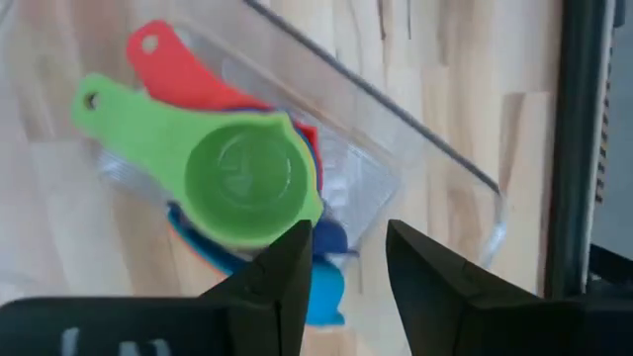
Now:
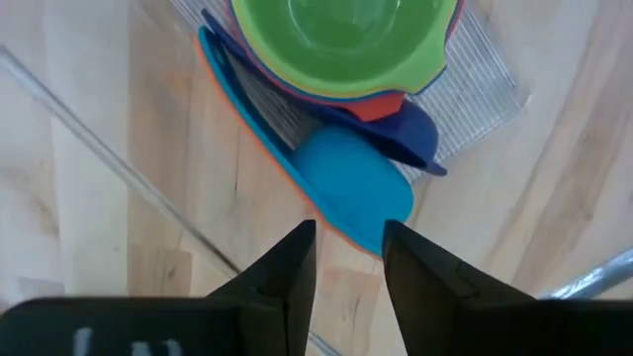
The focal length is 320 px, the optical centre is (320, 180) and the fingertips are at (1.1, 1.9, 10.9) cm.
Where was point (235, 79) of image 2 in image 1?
[197, 235]
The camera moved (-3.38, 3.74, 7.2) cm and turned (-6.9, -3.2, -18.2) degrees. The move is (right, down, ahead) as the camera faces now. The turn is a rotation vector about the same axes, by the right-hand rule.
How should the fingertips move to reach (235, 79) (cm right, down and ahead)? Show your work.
Same point in image 1: (197, 235)
Lens distortion: small
Without the rotation = (197, 235) rotated by (6.9, 3.2, 18.2) degrees = (213, 159)
Disparity in y = 159 - 79 = 80 px
Pixels from centre = 159 - 180 = -21 px
Depth = (focal length * move down - pixels from centre * move ahead) / disparity = (320 * 3.74 - (-21) * 7.2) / 80 = (1196.8 - (-151.2)) / 80 = 1348 / 80 = 16.9 cm
Right of the camera = (x - centre x) * depth / focal length = (235 - 320) * 16.9 / 320 = -4.5 cm
Down from the camera = (y - centre y) * depth / focal length = (79 - 180) * 16.9 / 320 = -5.3 cm
From the fingertips = (right, down, depth) - fingertips = (-4.5, -5.3, 16.9) - (1.1, 1.9, 10.9) = (-5.6, -7.2, 6.0) cm
Is that point where the fingertips would close? no
